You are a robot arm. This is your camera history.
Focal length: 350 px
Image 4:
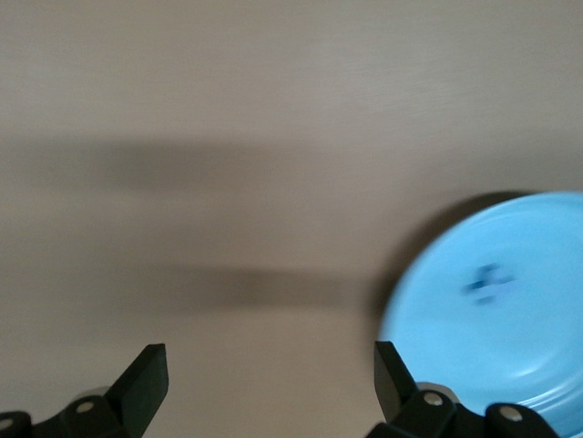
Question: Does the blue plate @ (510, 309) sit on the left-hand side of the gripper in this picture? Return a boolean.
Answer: false

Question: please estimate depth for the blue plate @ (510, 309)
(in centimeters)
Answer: From the viewpoint of this photo, the blue plate @ (510, 309) is 25.3 cm away.

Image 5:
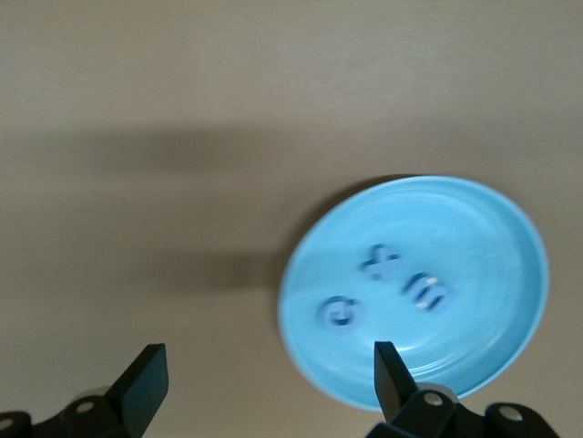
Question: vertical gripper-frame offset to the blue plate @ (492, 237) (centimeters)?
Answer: Looking through the wrist camera, the vertical separation between the gripper's forward line and the blue plate @ (492, 237) is 3.5 cm up.

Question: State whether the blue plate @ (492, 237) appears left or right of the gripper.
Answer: Compared with the jaws, the blue plate @ (492, 237) is off to the right.

